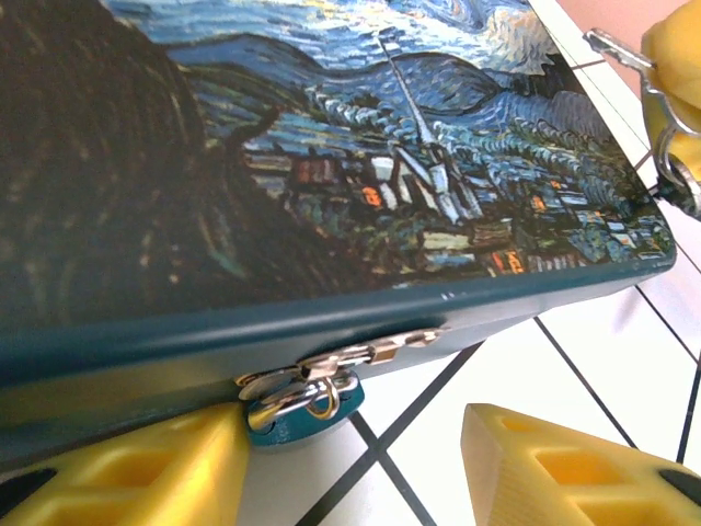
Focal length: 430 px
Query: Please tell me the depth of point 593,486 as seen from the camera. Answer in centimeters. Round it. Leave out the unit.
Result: 6
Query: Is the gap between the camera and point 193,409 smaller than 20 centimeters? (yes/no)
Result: Yes
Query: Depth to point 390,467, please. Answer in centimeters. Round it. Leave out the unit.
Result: 12
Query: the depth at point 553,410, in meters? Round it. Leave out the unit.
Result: 0.16
